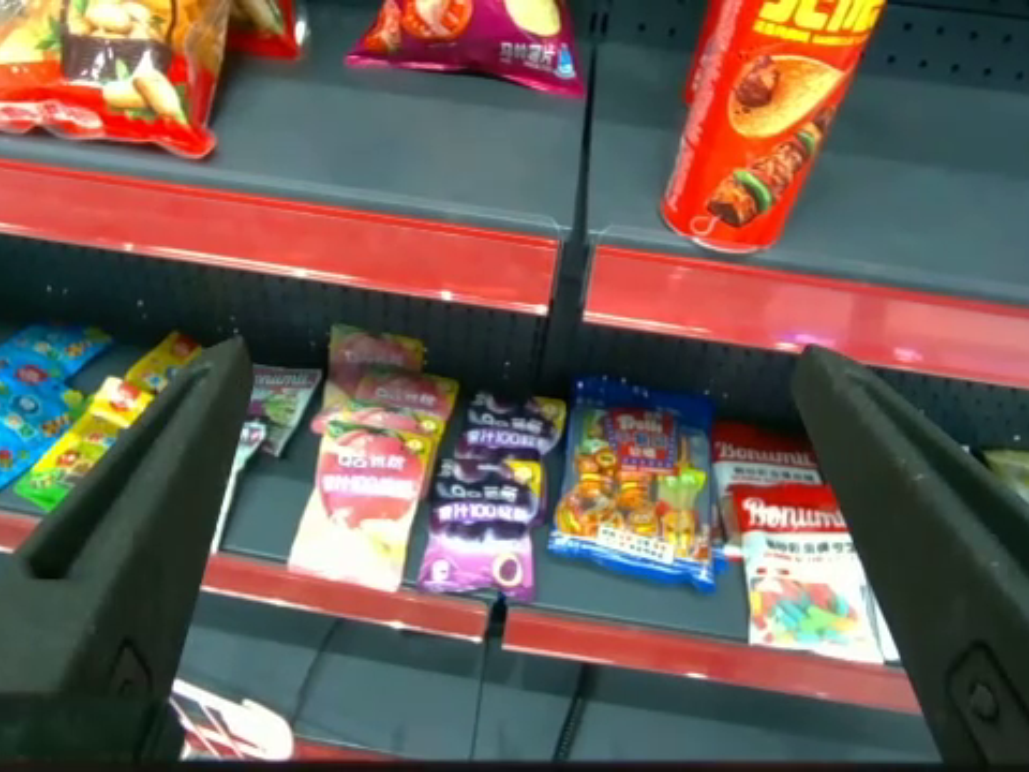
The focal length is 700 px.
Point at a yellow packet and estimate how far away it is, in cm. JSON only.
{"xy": [121, 399], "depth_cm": 75.5}
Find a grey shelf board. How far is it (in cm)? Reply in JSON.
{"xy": [978, 200], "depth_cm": 40.5}
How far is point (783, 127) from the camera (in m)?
0.320
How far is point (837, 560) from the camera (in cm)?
67.5
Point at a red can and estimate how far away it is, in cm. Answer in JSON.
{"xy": [783, 46], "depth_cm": 29.8}
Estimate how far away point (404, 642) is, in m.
0.992
